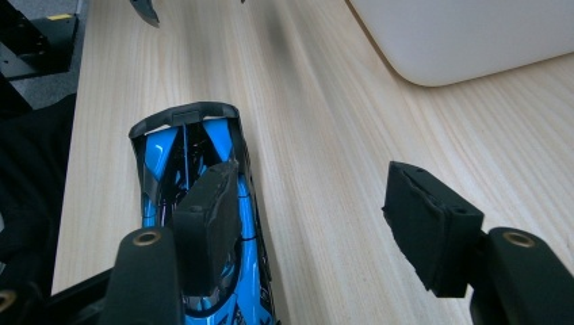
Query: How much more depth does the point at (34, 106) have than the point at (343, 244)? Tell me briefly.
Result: Just about 0.88 m.
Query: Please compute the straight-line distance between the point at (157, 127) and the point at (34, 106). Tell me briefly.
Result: ~1.23 m
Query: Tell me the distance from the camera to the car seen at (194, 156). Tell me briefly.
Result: Approximately 0.17 m.
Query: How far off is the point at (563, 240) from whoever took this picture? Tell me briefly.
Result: Maybe 0.17 m.
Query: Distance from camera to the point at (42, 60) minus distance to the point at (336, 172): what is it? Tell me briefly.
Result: 0.94 m.
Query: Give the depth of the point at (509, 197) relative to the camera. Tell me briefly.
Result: I'd estimate 0.18 m.
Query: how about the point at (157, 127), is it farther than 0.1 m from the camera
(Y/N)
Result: Y
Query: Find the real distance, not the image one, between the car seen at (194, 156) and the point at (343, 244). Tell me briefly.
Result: I'd say 0.10 m.
